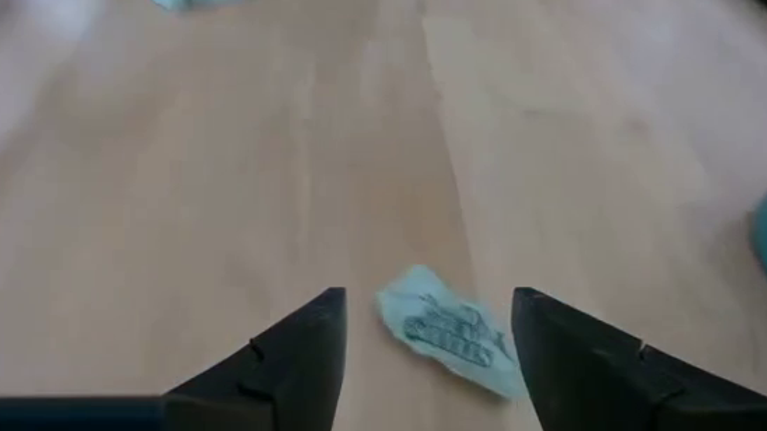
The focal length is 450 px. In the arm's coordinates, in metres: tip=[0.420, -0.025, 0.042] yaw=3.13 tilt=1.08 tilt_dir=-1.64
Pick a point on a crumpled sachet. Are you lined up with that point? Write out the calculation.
Crumpled sachet: at (447, 330)
Spot straight below the gripper: (401, 383)
Error right in the picture: about 0.015 m
Error up in the picture: about 0.017 m
Picture right, in the arm's axes = (cos(yaw), sin(yaw)) = (cos(3.13), sin(3.13)) = (-1.000, 0.012)
Picture up, in the arm's axes = (-sin(yaw), cos(yaw)) = (-0.012, -1.000)
Move = error right * picture right + error up * picture up = 0.015 * (-1.000, 0.012) + 0.017 * (-0.012, -1.000) = (-0.015, -0.017) m
Target = tip + move = (0.420, -0.025) + (-0.015, -0.017) = (0.405, -0.042) m
Length of the move = sqrt((-0.015)^2 + (-0.017)^2) = 0.023 m
Lined up (within 0.02 m)? 0.023 >= 0.02, so no
